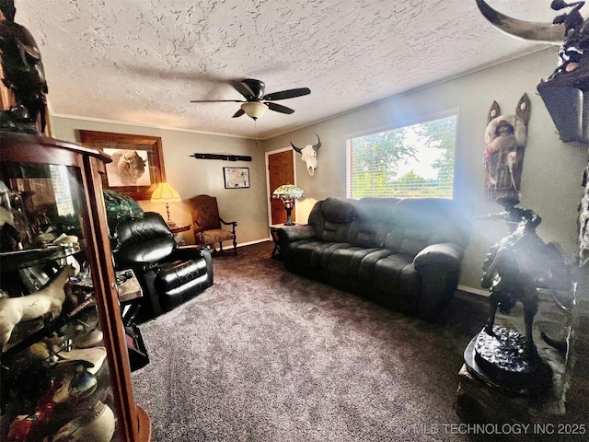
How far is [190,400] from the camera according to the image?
1.38 metres

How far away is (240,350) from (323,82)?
2781 millimetres

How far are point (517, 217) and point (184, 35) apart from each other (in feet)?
7.82

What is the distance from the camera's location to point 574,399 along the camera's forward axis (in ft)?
3.05

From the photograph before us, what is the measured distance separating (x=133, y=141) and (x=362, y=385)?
455 cm

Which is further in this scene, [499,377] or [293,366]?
[293,366]

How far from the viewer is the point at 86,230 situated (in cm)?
79

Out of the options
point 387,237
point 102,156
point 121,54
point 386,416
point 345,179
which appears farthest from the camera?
point 345,179

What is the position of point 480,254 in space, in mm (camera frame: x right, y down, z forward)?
(2075, 374, 2562)

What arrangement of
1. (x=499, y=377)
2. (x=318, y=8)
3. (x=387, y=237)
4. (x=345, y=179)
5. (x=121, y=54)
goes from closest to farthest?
(x=499, y=377) < (x=318, y=8) < (x=121, y=54) < (x=387, y=237) < (x=345, y=179)

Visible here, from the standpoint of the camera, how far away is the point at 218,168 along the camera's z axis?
4805 mm

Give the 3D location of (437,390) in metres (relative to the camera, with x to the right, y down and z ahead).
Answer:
(0.86, 1.02, 1.38)

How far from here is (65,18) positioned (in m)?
1.48

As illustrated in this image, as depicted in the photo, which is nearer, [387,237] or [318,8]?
[318,8]

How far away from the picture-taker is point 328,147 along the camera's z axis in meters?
4.05

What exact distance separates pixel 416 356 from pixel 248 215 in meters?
4.28

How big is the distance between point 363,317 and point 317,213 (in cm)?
189

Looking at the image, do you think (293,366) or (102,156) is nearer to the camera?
(102,156)

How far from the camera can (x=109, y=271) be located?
2.81ft

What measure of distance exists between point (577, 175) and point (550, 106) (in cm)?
119

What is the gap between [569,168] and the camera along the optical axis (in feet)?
6.53

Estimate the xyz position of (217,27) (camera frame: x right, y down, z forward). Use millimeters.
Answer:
(-546, -1375, 1634)

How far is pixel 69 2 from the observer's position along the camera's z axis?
4.43 ft
